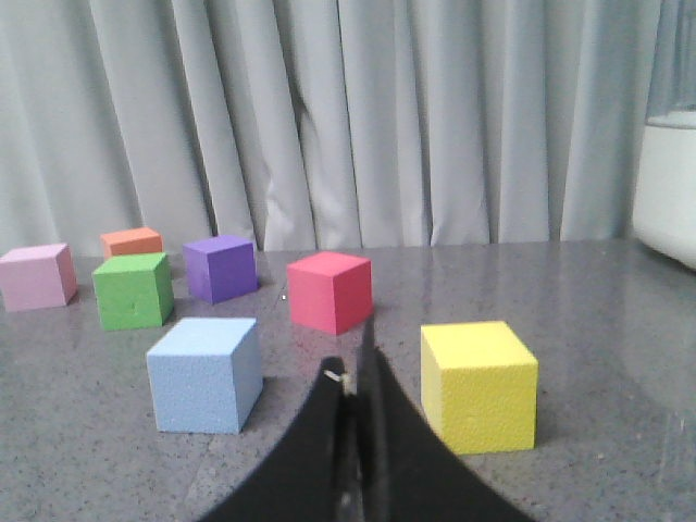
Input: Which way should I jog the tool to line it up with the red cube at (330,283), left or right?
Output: Left.
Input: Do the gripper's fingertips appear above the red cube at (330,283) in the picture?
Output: No.
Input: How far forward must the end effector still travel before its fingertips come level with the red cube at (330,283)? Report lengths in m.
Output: 0.359 meters.
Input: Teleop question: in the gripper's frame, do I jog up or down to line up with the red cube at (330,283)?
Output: Down.
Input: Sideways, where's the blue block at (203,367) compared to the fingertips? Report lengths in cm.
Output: Left: 9.9 centimeters.
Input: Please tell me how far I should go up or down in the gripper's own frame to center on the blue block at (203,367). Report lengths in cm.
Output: Down: 12.9 centimeters.
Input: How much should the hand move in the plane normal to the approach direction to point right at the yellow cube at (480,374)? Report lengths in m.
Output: Right: 0.076 meters, down: 0.112 meters.
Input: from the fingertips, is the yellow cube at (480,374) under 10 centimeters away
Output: No.
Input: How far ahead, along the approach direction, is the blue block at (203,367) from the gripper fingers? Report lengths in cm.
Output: 20.9 centimeters.
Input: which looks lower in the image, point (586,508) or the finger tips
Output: Point (586,508).
